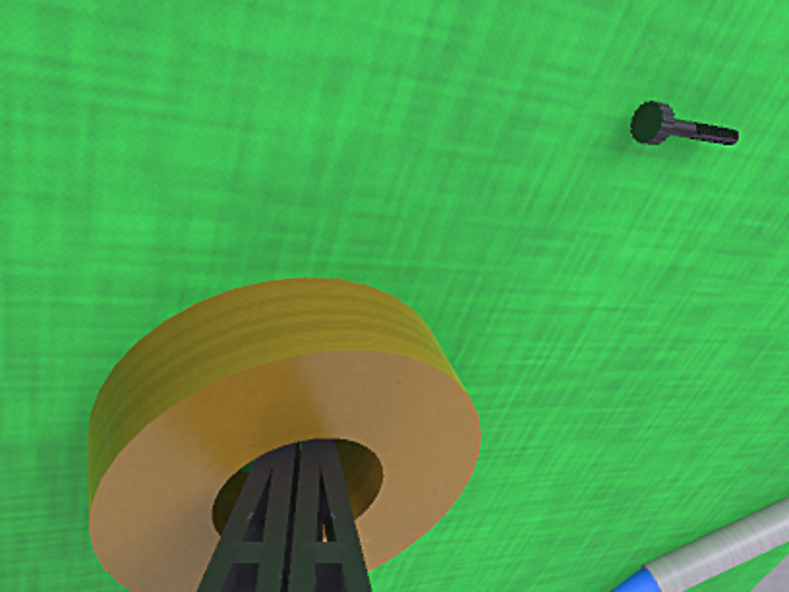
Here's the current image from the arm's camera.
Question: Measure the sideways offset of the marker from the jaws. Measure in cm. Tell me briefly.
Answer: I'd say 14.1 cm to the right.

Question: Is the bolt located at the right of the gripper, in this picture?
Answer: yep

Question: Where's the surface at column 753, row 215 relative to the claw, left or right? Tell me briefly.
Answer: I'm going with right.

